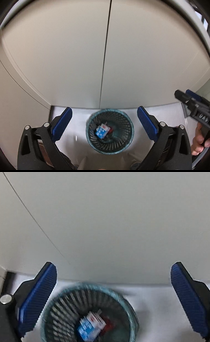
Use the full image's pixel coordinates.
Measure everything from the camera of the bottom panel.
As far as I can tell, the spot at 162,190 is 20.0 centimeters from the camera.
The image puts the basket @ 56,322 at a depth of 52.5 centimeters.
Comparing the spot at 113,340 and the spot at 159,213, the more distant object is the spot at 113,340.
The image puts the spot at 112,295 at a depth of 47.1 centimeters.
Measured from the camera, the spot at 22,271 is 69.8 centimeters away.
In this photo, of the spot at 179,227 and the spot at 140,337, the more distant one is the spot at 140,337.
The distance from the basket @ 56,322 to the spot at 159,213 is 47.2 centimeters.
